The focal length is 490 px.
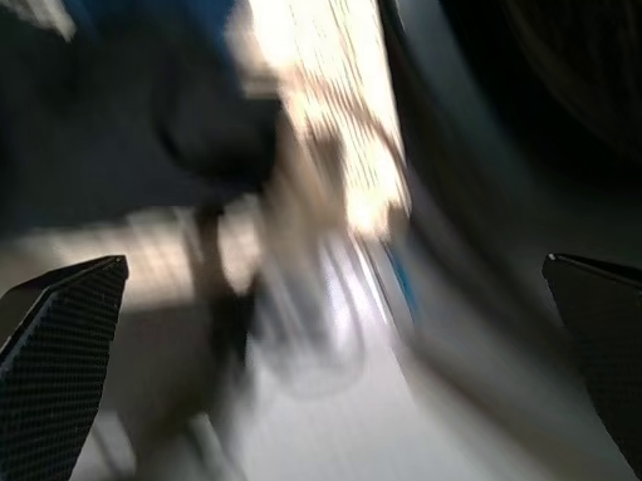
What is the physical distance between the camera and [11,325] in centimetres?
6.7

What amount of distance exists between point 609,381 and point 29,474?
97 mm

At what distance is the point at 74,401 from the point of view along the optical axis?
0.256 ft

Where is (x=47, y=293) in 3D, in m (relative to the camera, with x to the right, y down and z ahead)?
(-0.043, 0.008, 0.074)

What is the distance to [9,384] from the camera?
0.061 metres

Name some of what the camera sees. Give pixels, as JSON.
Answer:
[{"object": "drum", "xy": [569, 38]}, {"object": "black cloth", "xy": [30, 113]}]

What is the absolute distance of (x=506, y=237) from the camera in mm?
291

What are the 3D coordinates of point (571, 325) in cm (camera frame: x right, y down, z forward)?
(5.1, 1.8, 10.4)

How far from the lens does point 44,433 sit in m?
0.069

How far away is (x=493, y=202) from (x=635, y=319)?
21.6 centimetres

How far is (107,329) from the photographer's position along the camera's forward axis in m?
0.093

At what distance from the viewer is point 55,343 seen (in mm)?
73

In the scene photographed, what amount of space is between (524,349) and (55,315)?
0.280 m

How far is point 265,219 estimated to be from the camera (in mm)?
282
